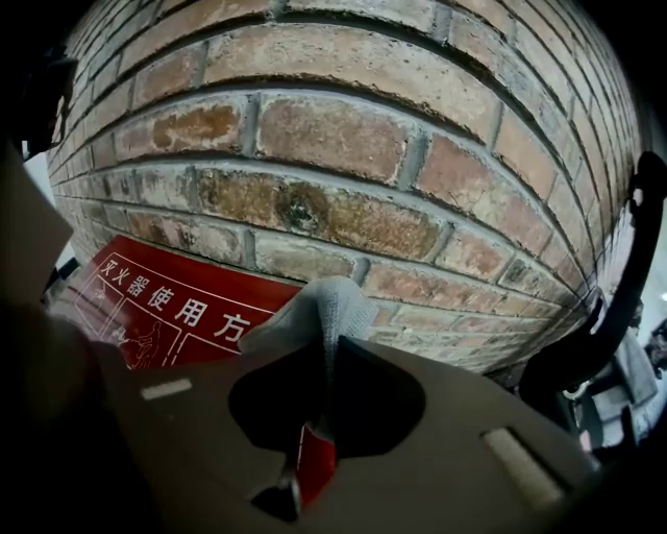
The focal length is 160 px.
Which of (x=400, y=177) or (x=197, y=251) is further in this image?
(x=197, y=251)

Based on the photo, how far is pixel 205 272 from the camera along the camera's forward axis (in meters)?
0.129

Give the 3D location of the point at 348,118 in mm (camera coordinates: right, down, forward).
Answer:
(10, -97, 85)

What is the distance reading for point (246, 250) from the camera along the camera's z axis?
154 mm

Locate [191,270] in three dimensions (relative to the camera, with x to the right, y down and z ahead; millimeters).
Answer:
(-141, 9, 125)

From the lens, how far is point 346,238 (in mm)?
139

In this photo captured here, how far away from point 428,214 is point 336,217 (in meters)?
0.079

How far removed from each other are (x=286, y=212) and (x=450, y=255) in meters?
0.165

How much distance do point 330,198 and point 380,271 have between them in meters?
0.088

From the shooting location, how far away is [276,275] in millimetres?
172

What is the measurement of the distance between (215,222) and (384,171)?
163 millimetres

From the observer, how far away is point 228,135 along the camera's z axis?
0.296ft

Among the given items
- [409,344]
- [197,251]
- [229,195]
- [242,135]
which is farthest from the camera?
[409,344]

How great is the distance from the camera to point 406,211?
12.0 cm

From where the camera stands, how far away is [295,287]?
0.479 ft

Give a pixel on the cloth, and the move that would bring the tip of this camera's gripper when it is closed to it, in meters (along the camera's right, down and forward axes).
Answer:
(322,305), offset (0.000, -0.024, -0.004)

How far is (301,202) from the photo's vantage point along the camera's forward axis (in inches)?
4.83
